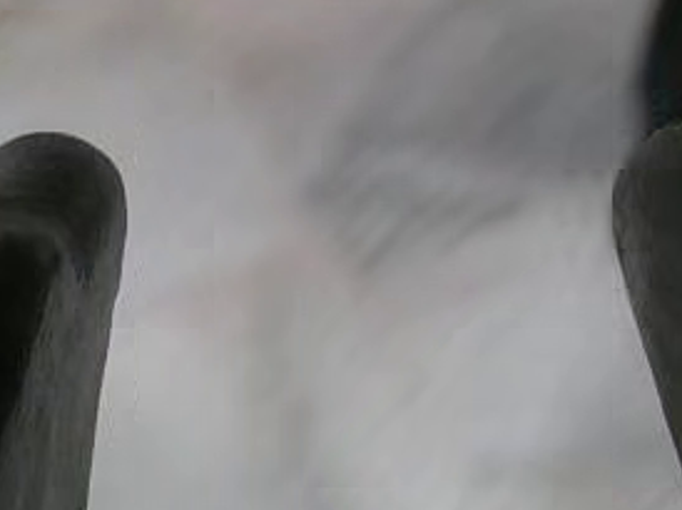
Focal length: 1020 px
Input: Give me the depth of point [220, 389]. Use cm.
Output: 61.4 centimeters
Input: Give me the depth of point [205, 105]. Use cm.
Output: 57.7 centimeters
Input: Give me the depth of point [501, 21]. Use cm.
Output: 56.3 centimeters
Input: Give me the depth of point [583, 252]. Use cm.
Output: 59.2 centimeters
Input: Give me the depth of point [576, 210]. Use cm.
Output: 58.7 centimeters
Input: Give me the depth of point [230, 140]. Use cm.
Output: 58.2 centimeters
